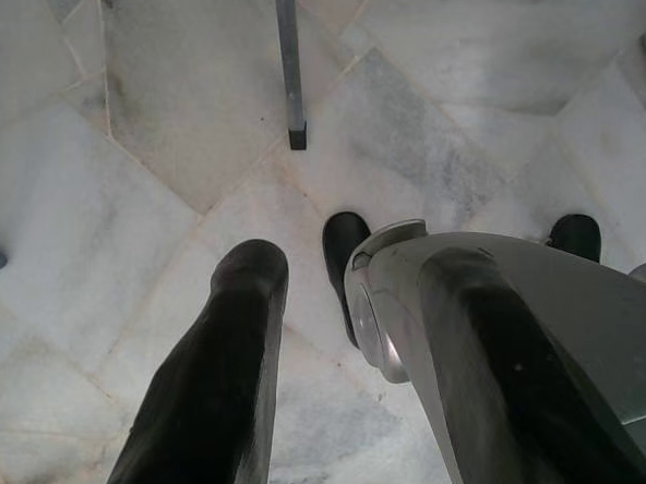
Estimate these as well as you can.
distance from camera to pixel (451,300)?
That's 8.2cm.
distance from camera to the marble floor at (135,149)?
That's 58.5cm.
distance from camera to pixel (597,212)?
That's 60.2cm.
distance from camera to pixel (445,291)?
That's 8.5cm.
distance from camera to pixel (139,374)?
That's 60.4cm.
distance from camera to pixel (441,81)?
That's 59.0cm.
